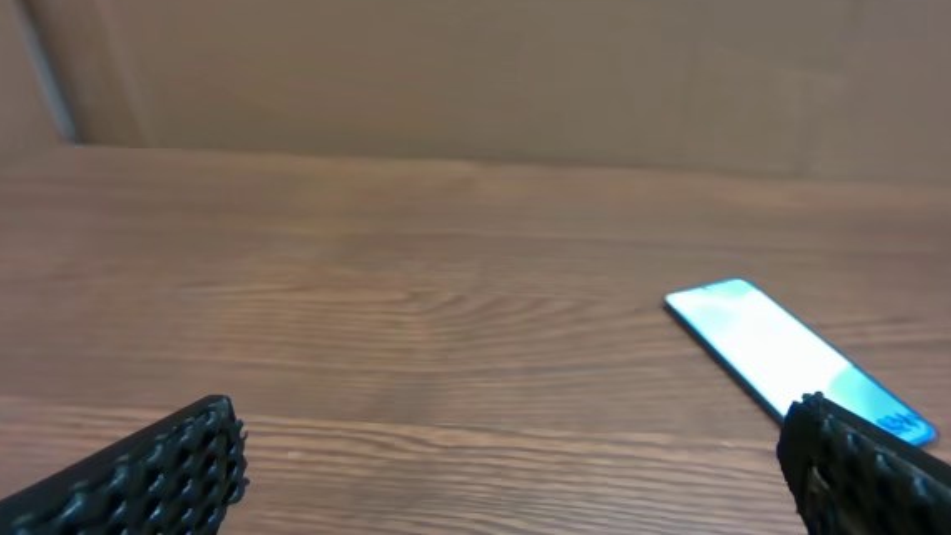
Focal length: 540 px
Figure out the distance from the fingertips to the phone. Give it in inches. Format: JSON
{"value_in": 12.1}
